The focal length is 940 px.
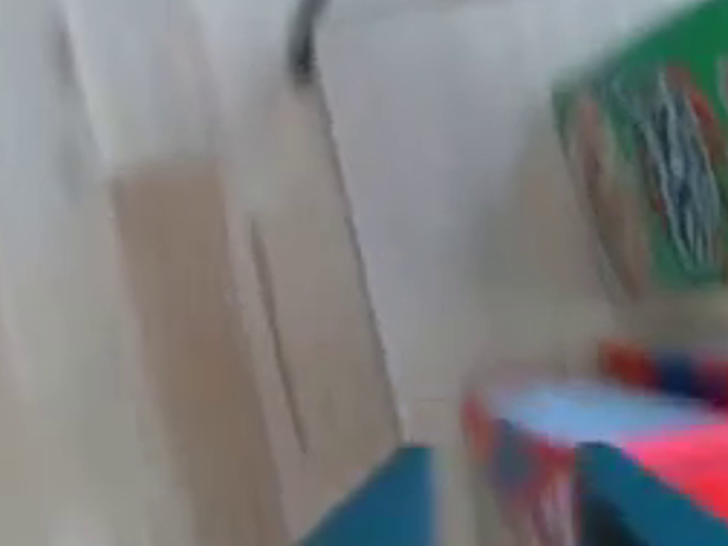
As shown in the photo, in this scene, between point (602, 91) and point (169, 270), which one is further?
point (169, 270)

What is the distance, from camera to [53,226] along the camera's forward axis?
0.335 metres

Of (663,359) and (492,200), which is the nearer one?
(663,359)

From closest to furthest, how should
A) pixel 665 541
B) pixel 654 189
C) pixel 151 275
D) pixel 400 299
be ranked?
pixel 665 541 < pixel 654 189 < pixel 400 299 < pixel 151 275

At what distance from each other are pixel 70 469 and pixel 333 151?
0.145 metres

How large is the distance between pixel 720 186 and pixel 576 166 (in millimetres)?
87

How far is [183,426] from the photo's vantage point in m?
0.341

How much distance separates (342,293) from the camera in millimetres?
351

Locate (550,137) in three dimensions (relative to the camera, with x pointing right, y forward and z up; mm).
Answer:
(64, 318, 46)

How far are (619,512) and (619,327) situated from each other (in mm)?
246

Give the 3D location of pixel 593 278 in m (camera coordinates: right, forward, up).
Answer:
(0.080, 0.320, -0.002)

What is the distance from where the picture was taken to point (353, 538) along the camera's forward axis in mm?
78

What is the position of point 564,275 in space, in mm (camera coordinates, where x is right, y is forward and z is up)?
(69, 319, -1)

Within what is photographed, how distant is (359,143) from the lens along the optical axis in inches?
12.12

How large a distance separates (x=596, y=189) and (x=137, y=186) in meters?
0.160

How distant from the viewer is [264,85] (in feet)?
1.141

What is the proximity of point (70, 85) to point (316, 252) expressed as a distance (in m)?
0.103

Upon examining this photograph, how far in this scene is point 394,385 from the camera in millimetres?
309

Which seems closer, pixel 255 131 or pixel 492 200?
pixel 492 200

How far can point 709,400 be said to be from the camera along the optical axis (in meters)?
0.233

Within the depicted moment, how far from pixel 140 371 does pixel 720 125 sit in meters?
0.215

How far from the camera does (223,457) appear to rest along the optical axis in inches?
13.51

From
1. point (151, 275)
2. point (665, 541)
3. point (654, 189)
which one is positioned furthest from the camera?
point (151, 275)
